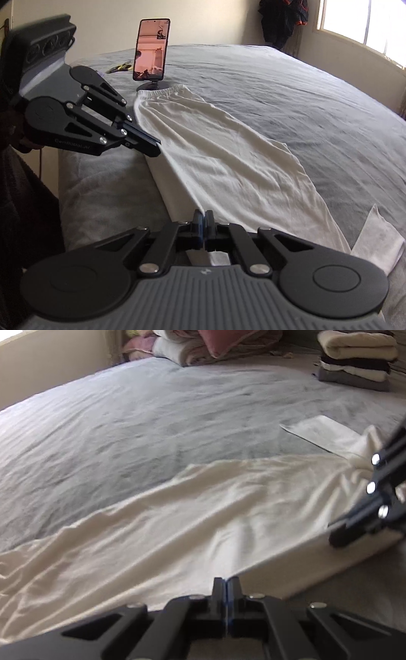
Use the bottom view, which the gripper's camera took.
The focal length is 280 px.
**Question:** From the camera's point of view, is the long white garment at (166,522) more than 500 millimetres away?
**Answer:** no

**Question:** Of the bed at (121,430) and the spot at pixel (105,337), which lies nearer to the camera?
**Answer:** the bed at (121,430)

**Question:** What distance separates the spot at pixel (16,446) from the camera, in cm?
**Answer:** 56.5 centimetres

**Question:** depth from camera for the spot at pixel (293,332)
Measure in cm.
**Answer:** 106.9 centimetres

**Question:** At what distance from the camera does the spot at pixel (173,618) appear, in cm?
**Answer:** 8.4 centimetres

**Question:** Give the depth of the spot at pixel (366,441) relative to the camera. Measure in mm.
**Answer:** 271 millimetres

